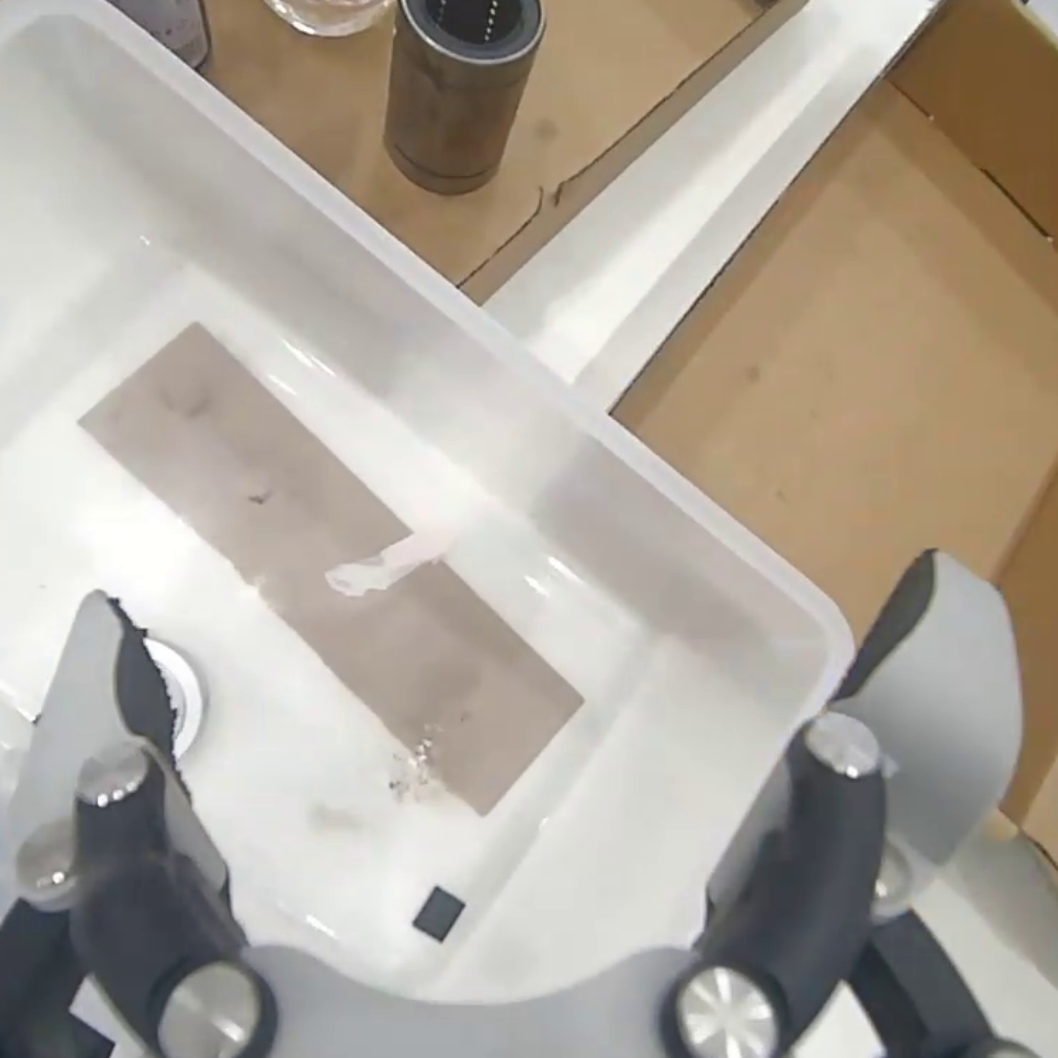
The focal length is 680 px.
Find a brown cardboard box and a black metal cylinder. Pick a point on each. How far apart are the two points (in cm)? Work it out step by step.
Brown cardboard box: pixel (650, 12), depth ≈ 31.9 cm
Black metal cylinder: pixel (467, 12), depth ≈ 24.1 cm
Offset in the image plane ≈ 10.9 cm
Depth offset = 31.9 − 24.1 = 7.8 cm
Total distance = √(offset in the image plane² + depth offset²) = √(10.9² + 7.8²) = 13.4 cm
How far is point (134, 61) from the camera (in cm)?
17.4
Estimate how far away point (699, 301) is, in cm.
30.7
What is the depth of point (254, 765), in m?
0.249
